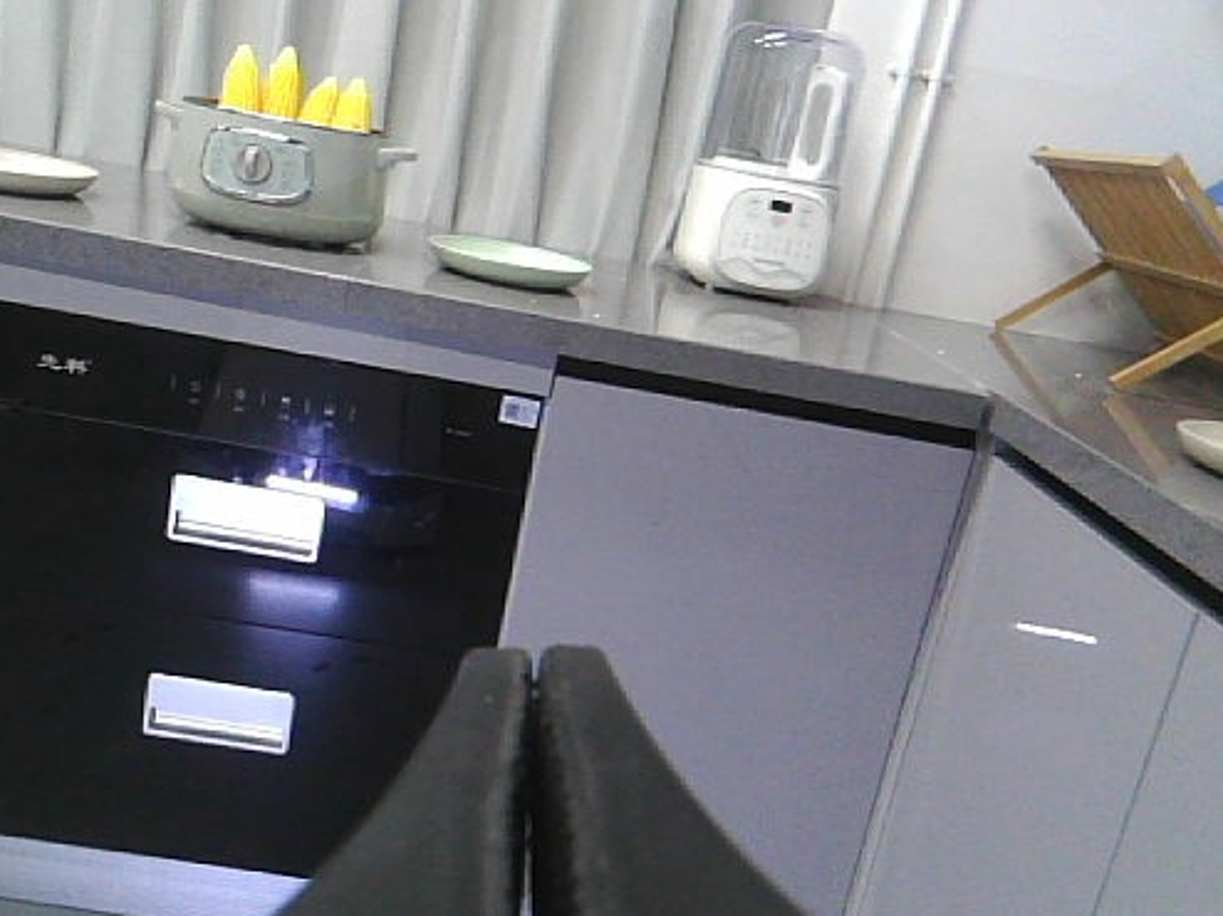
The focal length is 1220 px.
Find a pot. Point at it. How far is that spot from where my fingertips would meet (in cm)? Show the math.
Where the fingertips would meet: at (541, 739), depth ≈ 12.0 cm
Pot: at (251, 174), depth ≈ 131.9 cm
Ahead = object depth - fingertip depth = 131.9 - 12.0 = 119.9 cm
Right of the fingertips ≈ -31.1 cm
Down from the fingertips ≈ -31.0 cm
Straight-line distance = sqrt(ahead^2 + right^2 + down^2) = sqrt(119.9^2 + (-31.1)^2 + (-31.0)^2) = 127.7 cm
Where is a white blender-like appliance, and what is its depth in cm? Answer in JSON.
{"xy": [763, 181], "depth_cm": 166.0}
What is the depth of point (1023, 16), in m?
1.796
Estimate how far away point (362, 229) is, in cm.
141.3
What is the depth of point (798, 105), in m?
1.702
